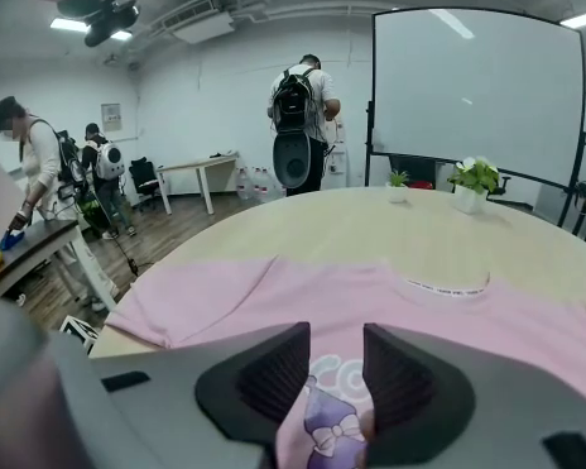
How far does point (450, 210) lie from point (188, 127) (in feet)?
14.118

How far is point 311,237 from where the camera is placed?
340mm

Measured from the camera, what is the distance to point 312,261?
269mm

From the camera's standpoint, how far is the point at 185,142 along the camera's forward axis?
3.467 meters

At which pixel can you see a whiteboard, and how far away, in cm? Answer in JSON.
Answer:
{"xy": [476, 90], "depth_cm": 51.5}

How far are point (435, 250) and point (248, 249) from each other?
307mm

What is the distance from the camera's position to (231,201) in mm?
3352

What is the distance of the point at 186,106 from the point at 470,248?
450.3 cm

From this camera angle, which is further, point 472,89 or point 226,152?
point 226,152

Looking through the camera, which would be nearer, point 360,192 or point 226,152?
point 360,192

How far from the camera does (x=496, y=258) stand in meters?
0.198

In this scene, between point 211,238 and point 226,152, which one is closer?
point 211,238

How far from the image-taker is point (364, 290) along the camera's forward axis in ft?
0.644

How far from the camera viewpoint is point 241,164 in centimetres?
331.3

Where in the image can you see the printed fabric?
(331, 444)

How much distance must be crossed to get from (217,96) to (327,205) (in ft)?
12.061

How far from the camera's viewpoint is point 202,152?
11.300 feet

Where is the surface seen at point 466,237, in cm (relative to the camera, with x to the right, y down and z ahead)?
(32.8, 0.6, 27.0)

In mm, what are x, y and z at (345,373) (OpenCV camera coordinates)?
(34, 104, 120)
